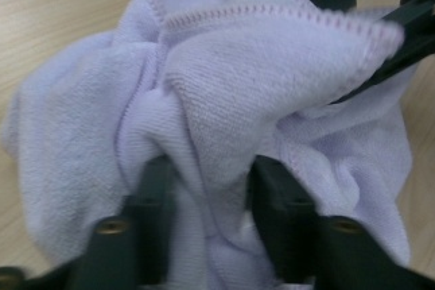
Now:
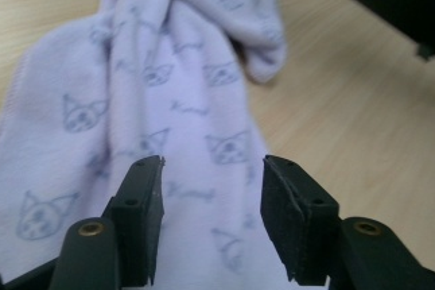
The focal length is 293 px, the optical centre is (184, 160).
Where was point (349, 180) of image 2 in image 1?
hidden
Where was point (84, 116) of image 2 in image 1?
moved
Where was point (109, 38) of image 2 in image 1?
moved
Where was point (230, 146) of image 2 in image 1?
moved
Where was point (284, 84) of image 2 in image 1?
hidden
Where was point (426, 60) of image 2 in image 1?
out of view
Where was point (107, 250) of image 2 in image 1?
on the gripper
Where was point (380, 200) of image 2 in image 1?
out of view
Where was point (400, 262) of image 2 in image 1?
on the gripper
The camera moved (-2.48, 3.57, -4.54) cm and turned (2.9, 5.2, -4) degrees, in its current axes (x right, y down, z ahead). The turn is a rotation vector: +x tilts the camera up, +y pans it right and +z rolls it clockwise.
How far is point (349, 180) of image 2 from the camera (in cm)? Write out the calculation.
In image 1: hidden, so can't triangulate
Depth by eye ≈ 22.3 cm
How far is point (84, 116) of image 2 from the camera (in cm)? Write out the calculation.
In image 1: it moved, so can't triangulate
Depth by eye ≈ 17.1 cm
